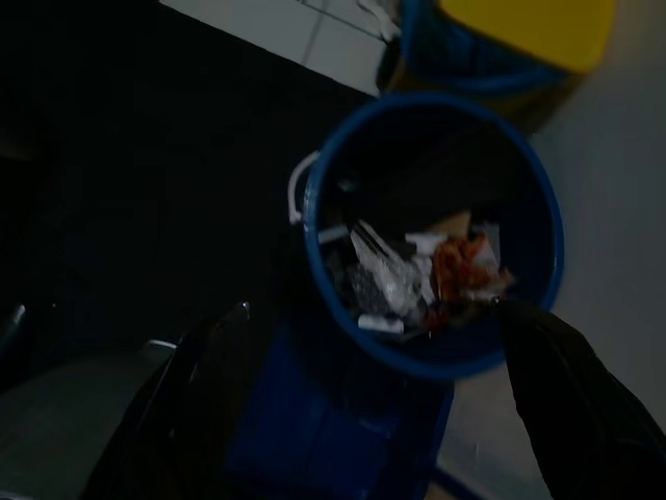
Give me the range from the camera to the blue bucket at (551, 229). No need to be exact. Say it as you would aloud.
three hundred forty-six millimetres
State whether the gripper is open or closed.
Open
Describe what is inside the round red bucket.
The round bucket is blue, not red; it holds assorted trash.
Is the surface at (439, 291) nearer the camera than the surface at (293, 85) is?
yes
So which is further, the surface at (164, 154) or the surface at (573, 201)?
the surface at (164, 154)
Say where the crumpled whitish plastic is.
The crumpled whitish plastic is in the round bucket, among other trash.
